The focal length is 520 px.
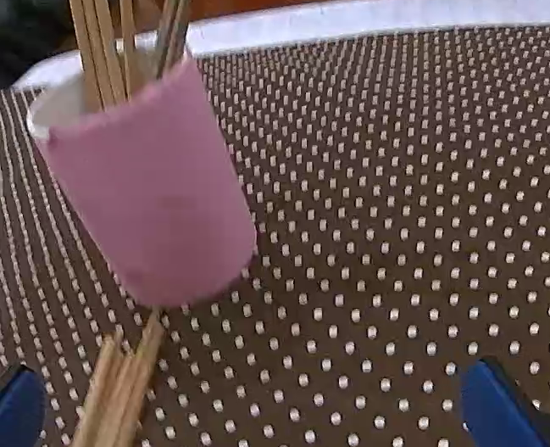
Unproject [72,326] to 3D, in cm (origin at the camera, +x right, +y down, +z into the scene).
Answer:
(-11.2, 5.7, 27.2)

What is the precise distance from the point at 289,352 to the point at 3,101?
1.649 feet

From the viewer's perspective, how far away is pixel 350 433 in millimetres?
190

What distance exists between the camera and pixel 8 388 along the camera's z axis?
9.1 cm

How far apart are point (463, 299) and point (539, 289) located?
0.04 meters

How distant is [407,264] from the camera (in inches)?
9.54

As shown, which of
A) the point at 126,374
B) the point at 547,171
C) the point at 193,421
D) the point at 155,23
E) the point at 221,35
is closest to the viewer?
the point at 193,421

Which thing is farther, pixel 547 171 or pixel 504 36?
pixel 504 36

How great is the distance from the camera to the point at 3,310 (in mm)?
295

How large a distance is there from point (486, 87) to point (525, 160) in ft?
0.27

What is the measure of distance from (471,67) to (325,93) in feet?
0.36

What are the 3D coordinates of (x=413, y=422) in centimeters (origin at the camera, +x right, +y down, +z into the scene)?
(5.4, 7.6, 18.6)

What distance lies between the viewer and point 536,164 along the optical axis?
0.864ft

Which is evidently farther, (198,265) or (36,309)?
(36,309)

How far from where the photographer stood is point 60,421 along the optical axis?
0.746 feet

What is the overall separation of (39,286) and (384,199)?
0.698 ft

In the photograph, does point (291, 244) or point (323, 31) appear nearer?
point (291, 244)

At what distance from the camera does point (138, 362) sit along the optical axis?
23.9cm

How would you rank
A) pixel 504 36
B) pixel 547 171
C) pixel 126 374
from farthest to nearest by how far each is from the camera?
pixel 504 36
pixel 547 171
pixel 126 374

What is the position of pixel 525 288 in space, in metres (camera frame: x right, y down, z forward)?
(0.111, 0.029, 0.212)

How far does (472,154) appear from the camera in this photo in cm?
28.3

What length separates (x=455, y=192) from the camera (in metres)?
0.27

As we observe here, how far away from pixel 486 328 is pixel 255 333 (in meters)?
0.10
